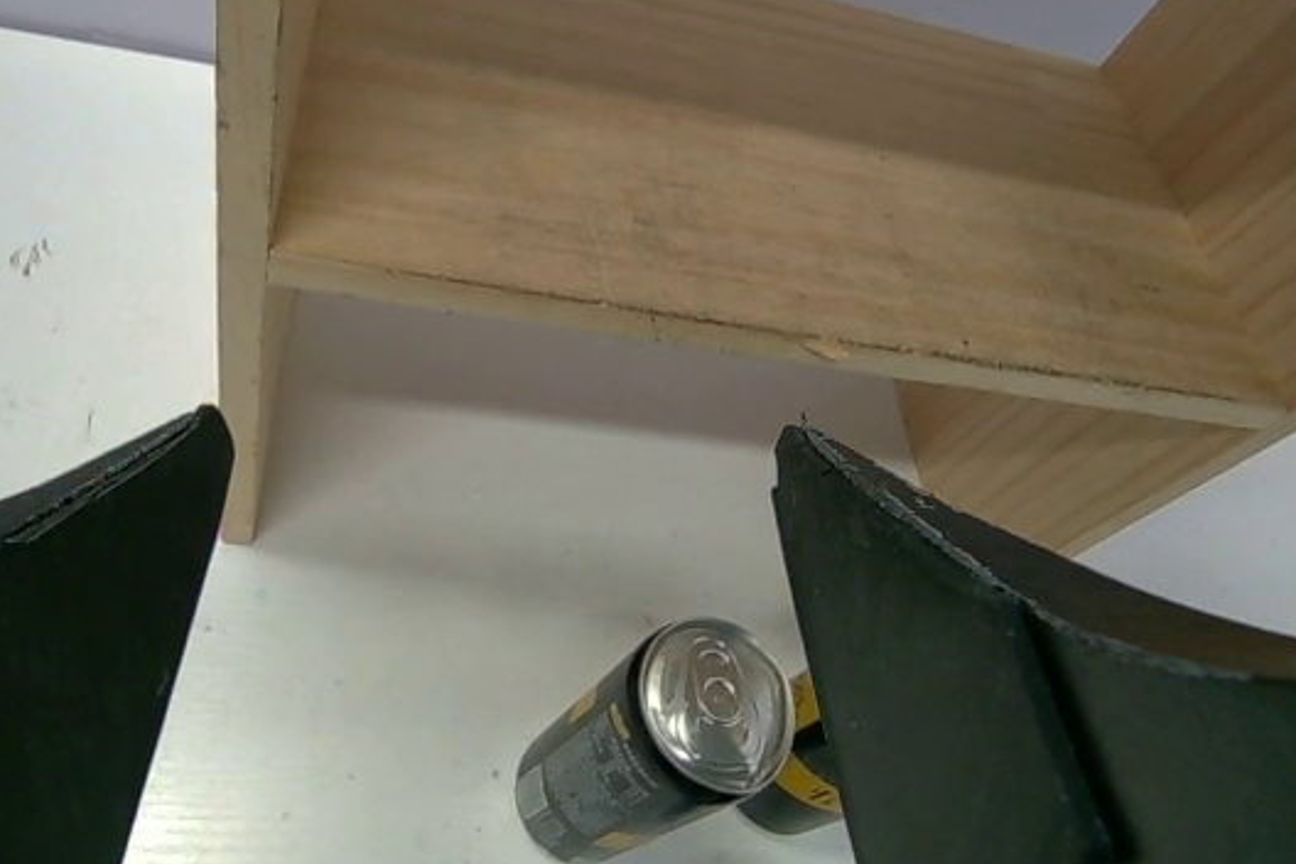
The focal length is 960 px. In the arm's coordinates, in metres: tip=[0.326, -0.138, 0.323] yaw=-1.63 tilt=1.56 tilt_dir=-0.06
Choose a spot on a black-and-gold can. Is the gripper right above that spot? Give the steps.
Black-and-gold can: pixel (668, 744)
Going straight down, the gripper lands at: (305, 833)
Offset right in the image ≈ 0.095 m
Offset up in the image ≈ 0.005 m
Image right, in the arm's axes = (cos(yaw), sin(yaw)) = (cos(-1.63), sin(-1.63)) = (-0.059, -0.998)
Image up, in the arm's axes = (-sin(yaw), cos(yaw)) = (0.998, -0.059)
Move = offset right × image right + offset up × image up = 0.095 × (-0.059, -0.998) + 0.005 × (0.998, -0.059) = (-0.001, -0.095) m
New position = tip + move = (0.326, -0.138) + (-0.001, -0.095) = (0.325, -0.233) m
Length of the move = √((-0.001)² + (-0.095)²) = 0.095 m
Lined up (within 0.02 m)? 0.095 ≥ 0.02, so no
